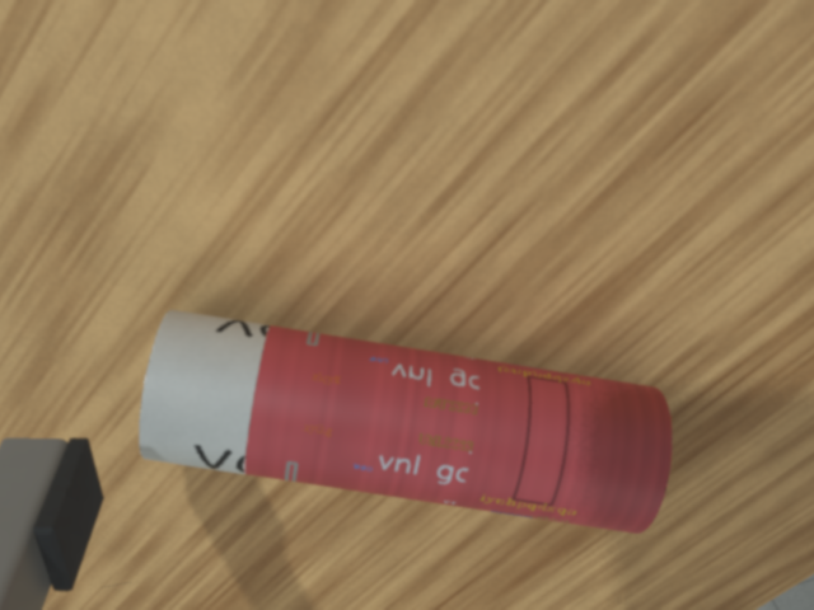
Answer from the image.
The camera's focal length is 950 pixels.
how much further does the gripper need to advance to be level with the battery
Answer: ~1.1 cm
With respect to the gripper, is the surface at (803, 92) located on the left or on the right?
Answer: right
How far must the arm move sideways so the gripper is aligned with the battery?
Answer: 1.0 cm left
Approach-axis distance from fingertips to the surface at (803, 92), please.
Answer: ~3.0 cm
